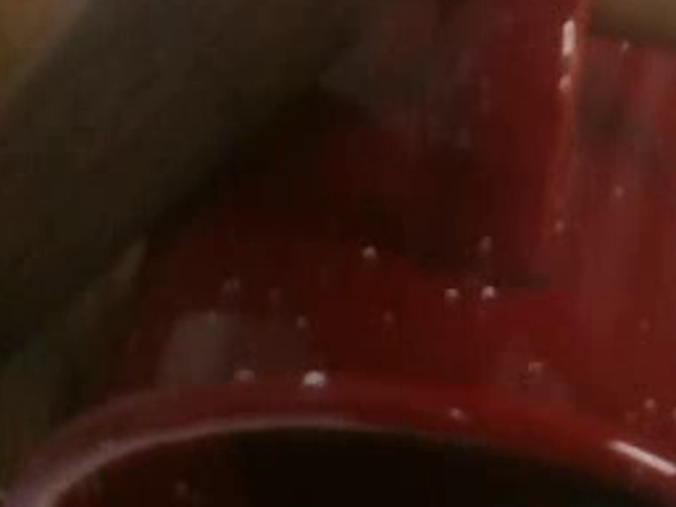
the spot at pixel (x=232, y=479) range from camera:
22.3 centimeters.
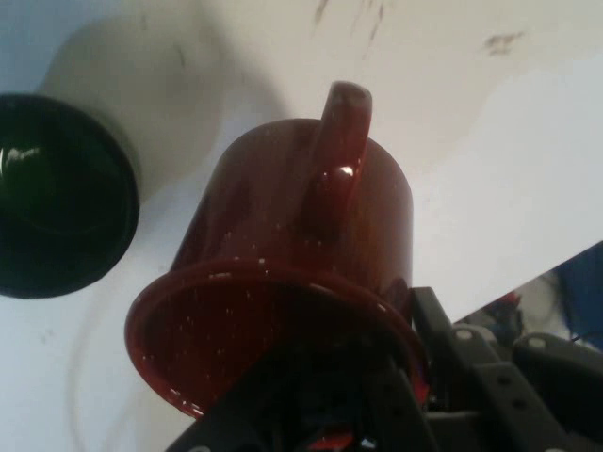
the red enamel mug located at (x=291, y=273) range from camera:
13.6 centimeters.
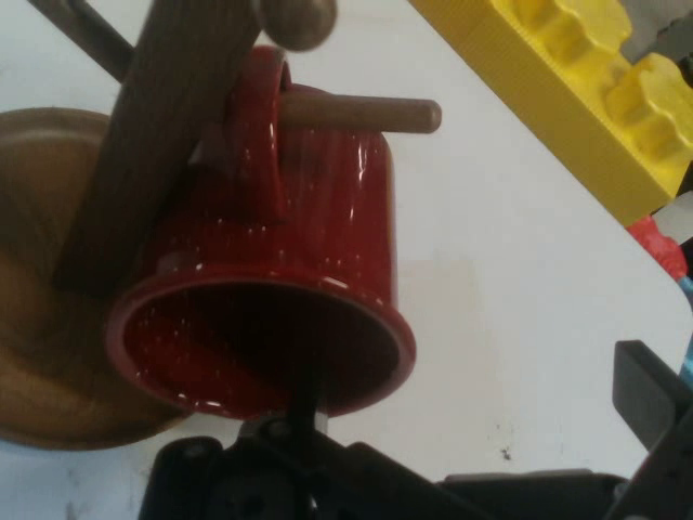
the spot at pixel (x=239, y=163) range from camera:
17.9 centimeters.
